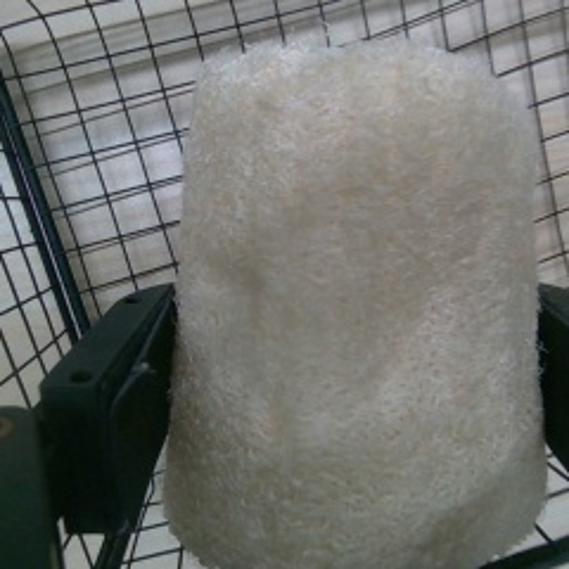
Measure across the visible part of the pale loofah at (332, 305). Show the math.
Physical size ≈ 5.6 cm
Opposite edges: (181, 305), (536, 305)
Size in pixels = 536 - 181 = 355 px
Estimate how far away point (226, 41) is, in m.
0.155
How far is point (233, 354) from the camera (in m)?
0.077
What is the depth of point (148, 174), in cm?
15.8
